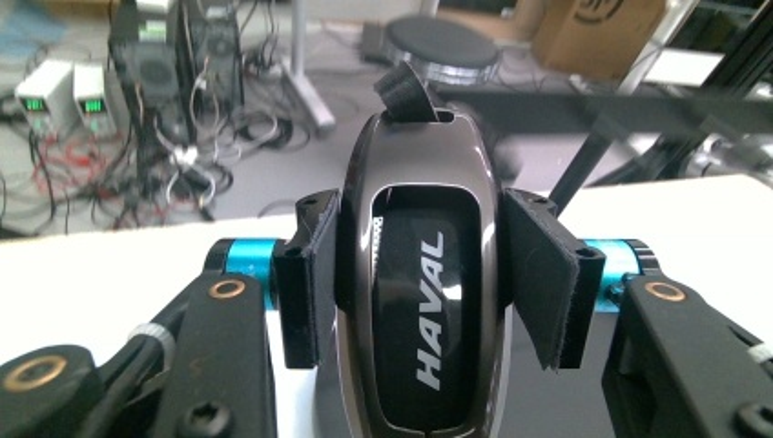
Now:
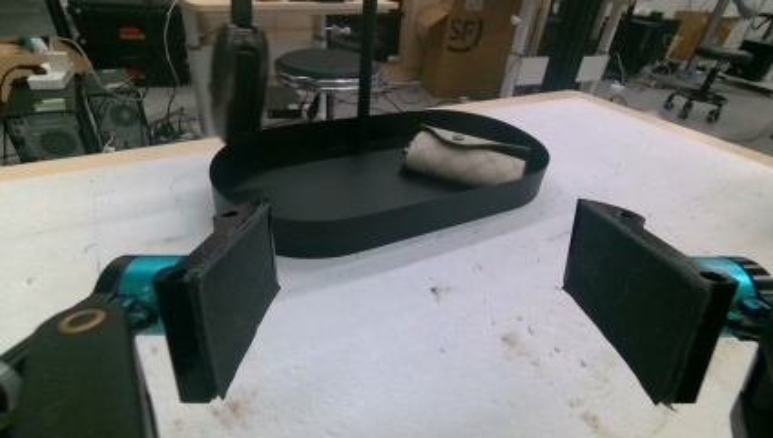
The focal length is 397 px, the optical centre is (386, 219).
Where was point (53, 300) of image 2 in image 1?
out of view
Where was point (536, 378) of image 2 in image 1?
out of view
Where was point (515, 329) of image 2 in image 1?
out of view
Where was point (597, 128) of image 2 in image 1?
out of view
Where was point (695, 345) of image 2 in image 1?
on the gripper
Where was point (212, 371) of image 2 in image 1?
on the gripper
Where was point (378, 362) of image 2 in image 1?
out of view
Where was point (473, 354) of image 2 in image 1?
out of view
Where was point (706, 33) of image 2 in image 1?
out of view
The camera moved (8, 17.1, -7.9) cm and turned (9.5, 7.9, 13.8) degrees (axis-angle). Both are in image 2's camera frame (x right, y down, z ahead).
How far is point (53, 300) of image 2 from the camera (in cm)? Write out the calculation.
In image 1: out of view, so can't triangulate
Depth by eye ≈ 21.4 cm
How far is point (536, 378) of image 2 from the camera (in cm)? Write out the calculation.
In image 1: out of view, so can't triangulate
Depth by eye ≈ 19.9 cm
